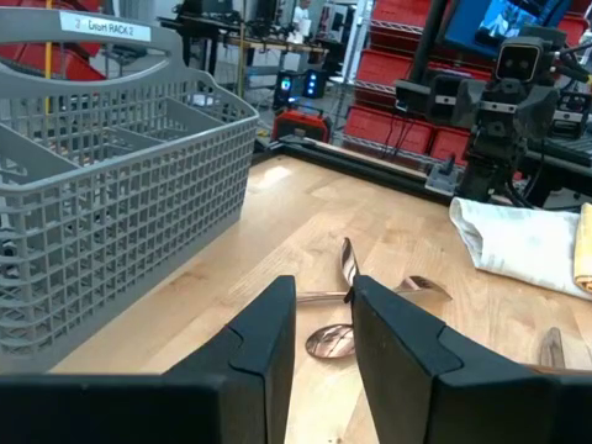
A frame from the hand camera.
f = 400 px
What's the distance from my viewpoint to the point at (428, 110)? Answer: 56.7 centimeters.
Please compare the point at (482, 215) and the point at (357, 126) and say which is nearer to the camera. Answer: The point at (482, 215).
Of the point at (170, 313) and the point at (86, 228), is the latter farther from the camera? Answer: Nope.
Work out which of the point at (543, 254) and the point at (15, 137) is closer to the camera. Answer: The point at (15, 137).
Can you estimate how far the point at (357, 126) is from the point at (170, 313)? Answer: 264.6 centimeters.
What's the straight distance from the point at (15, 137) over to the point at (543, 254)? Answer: 58.9 centimeters.
